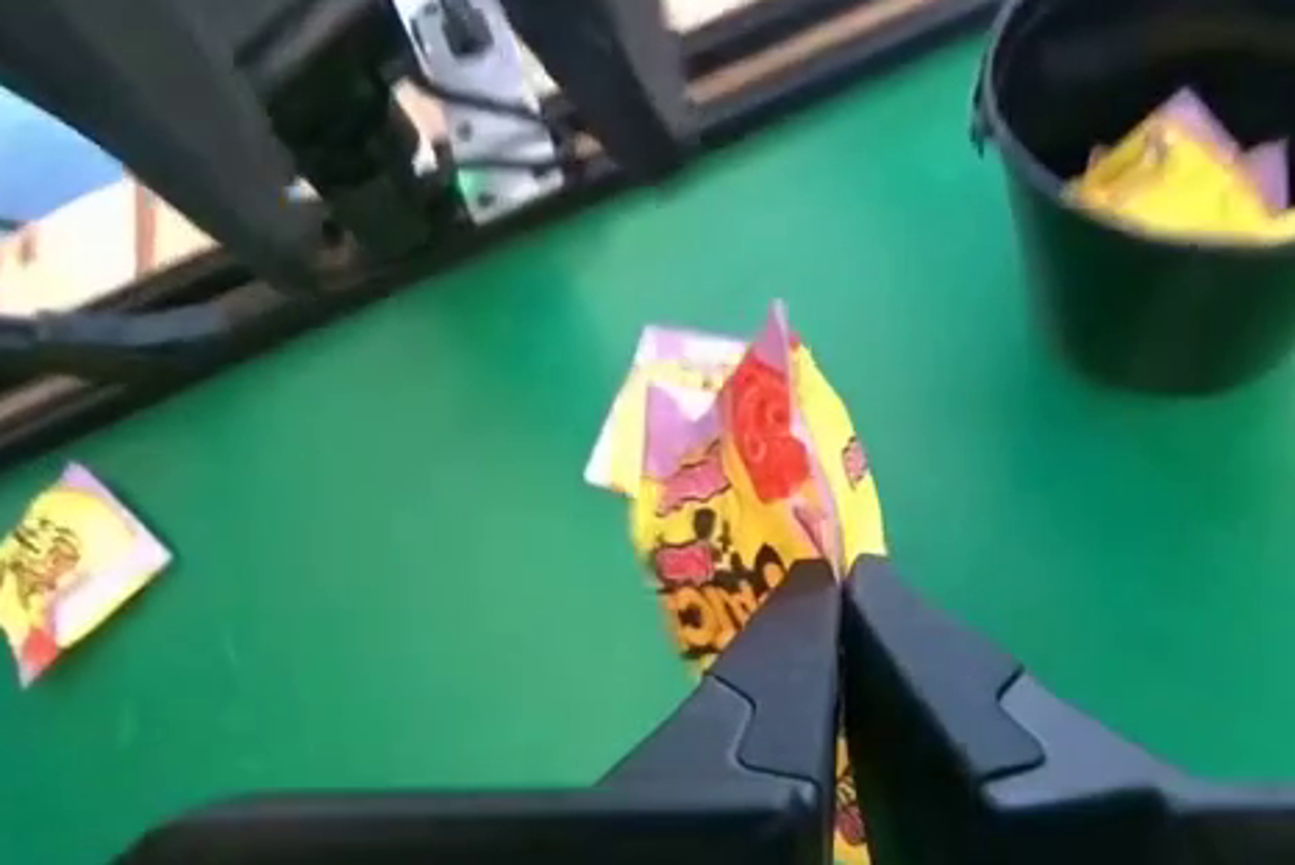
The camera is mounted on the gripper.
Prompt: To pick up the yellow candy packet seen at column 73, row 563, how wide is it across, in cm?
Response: Approximately 7.4cm.

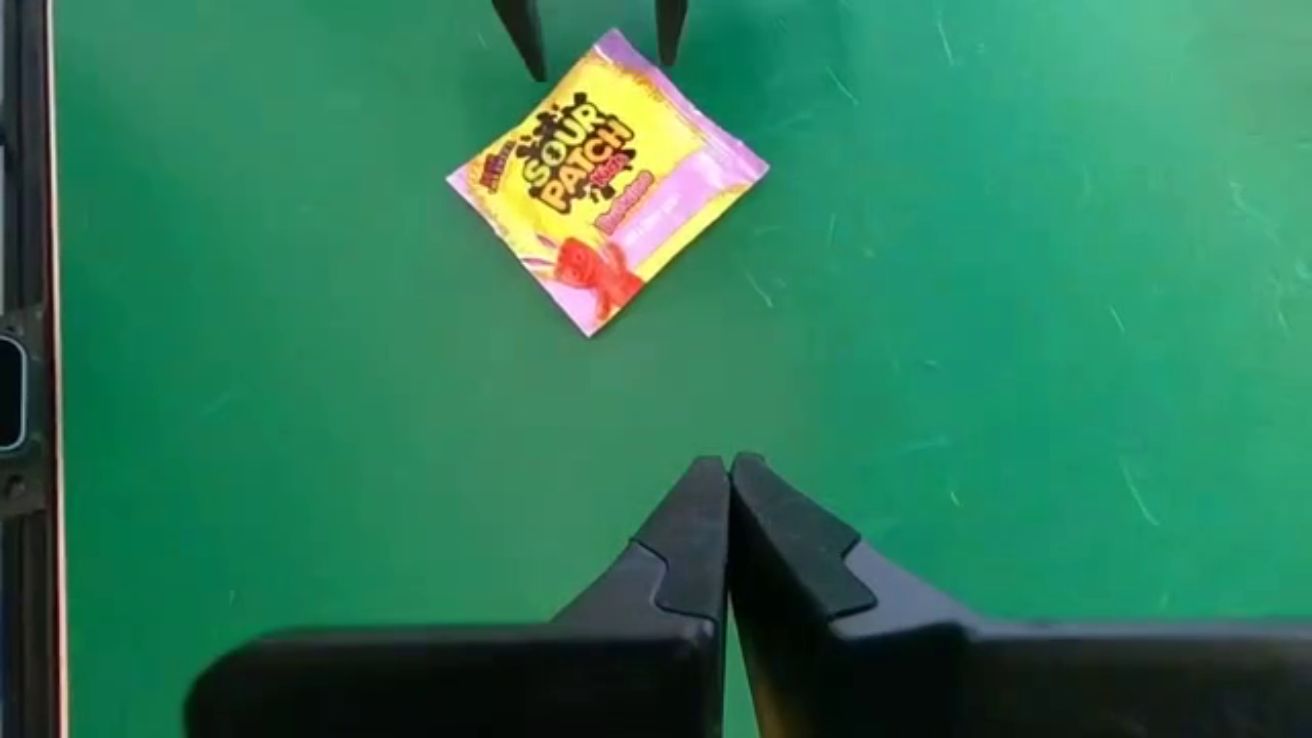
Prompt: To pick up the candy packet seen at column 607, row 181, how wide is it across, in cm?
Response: Approximately 8.0cm.

